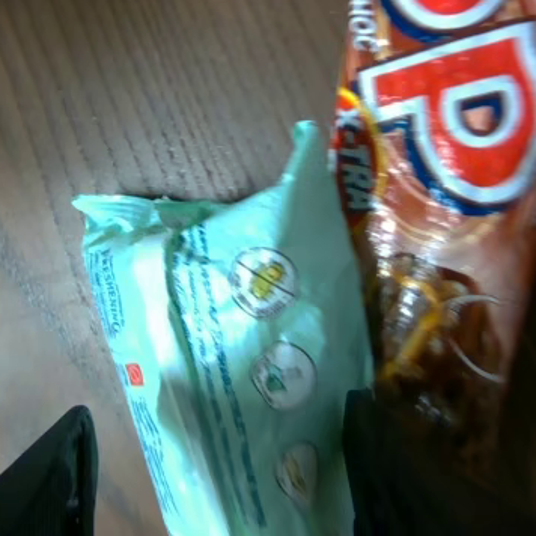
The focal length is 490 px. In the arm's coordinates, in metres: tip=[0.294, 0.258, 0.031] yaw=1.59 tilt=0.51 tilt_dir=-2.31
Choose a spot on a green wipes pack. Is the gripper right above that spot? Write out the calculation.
Green wipes pack: pixel (228, 280)
Spot straight below the gripper: (204, 442)
Gap right in the image: about 0.006 m
Gap up in the image: about 0.032 m
Image right, in the arm's axes = (cos(yaw), sin(yaw)) = (cos(1.59), sin(1.59)) = (-0.019, 1.000)
Image up, in the arm's axes = (-sin(yaw), cos(yaw)) = (-1.000, -0.019)
Move = gap right * image right + gap up * image up = 0.006 * (-0.019, 1.000) + 0.032 * (-1.000, -0.019) = (-0.032, 0.005) m
Goal = tip + move = (0.294, 0.258) + (-0.032, 0.005) = (0.262, 0.263) m
Distance to move = sqrt((-0.032)^2 + 0.005^2) = 0.032 m
Lined up (within 0.02 m)? 0.032 >= 0.02, so no
